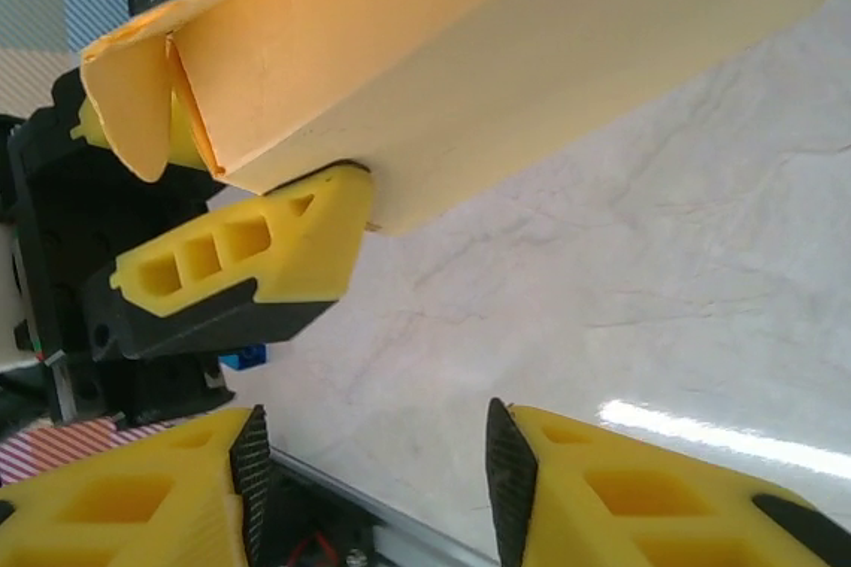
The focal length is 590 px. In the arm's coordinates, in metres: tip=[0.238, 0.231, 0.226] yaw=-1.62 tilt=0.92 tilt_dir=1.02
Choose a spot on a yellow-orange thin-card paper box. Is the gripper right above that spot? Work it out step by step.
Yellow-orange thin-card paper box: at (468, 11)
Where the gripper would land: (779, 276)
Offset right in the picture ≈ 0.000 m
Offset up in the picture ≈ 0.070 m
Picture right, in the arm's axes = (cos(yaw), sin(yaw)) = (cos(-1.62), sin(-1.62)) = (-0.049, -0.999)
Picture up, in the arm's axes = (-sin(yaw), cos(yaw)) = (0.999, -0.049)
Move = offset right × picture right + offset up × picture up = 0.000 × (-0.049, -0.999) + 0.070 × (0.999, -0.049) = (0.070, -0.003) m
Target = tip + move = (0.238, 0.231) + (0.070, -0.003) = (0.308, 0.228) m
Length of the move = √(0.070² + (-0.003)²) = 0.070 m
Lined up (within 0.02 m)? 0.070 ≥ 0.02, so no
